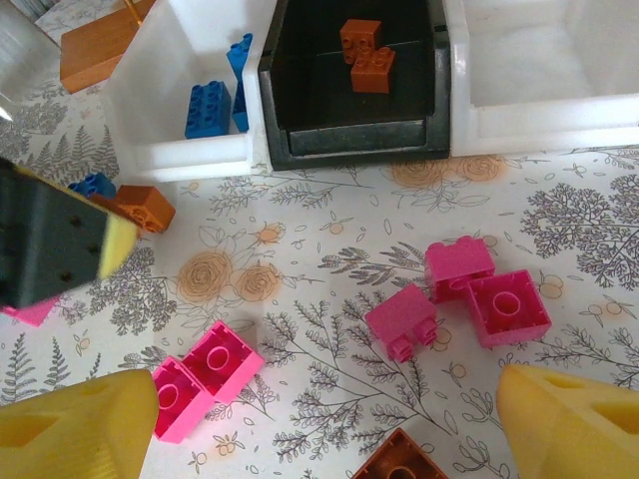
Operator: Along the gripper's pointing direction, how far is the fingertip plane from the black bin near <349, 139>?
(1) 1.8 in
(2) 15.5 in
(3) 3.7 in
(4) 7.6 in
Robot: (4) 7.6 in
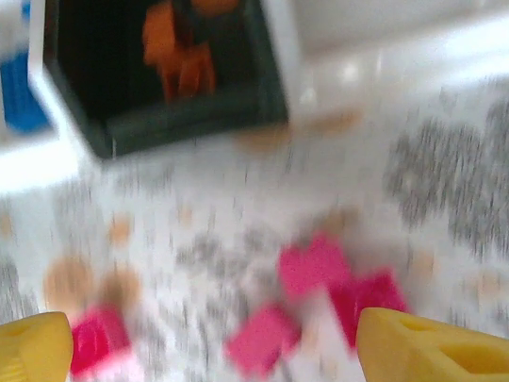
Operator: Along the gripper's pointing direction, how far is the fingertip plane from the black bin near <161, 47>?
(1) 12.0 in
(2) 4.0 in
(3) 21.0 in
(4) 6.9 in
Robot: (4) 6.9 in
